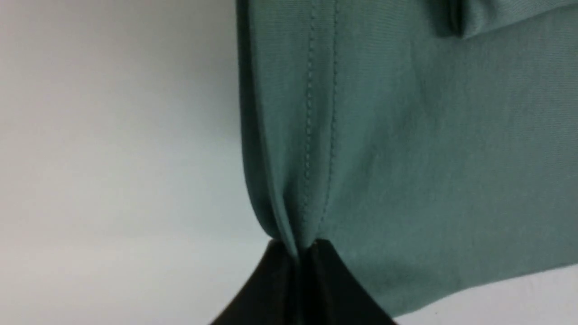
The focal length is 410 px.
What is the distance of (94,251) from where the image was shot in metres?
0.18

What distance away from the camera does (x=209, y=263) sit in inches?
7.47

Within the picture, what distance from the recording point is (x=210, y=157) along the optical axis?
6.45 inches

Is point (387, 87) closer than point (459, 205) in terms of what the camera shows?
Yes

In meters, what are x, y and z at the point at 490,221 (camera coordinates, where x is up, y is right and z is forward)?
(-0.026, 0.098, 0.201)

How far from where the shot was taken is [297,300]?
0.10 metres

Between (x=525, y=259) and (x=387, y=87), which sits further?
(x=525, y=259)

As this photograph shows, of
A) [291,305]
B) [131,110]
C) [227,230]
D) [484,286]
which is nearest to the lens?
[291,305]

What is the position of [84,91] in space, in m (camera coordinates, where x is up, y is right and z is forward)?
(0.027, -0.075, 0.148)

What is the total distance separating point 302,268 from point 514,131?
128mm

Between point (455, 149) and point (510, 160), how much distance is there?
29mm

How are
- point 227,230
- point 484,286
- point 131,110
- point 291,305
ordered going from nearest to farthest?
point 291,305
point 131,110
point 227,230
point 484,286

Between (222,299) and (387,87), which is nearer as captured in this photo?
(387,87)

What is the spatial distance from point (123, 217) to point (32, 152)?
1.67 inches

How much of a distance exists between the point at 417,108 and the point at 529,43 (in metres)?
0.05

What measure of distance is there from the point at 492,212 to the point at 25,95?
0.21 meters

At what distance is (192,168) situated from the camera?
0.17m

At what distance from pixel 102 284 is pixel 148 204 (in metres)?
0.05

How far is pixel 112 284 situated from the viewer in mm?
191

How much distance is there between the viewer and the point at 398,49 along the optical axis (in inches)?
5.91

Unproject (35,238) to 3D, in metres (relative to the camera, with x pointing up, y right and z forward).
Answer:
(-0.031, -0.110, 0.176)

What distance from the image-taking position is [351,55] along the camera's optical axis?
0.14 meters

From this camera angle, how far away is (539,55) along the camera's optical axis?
15.9 cm
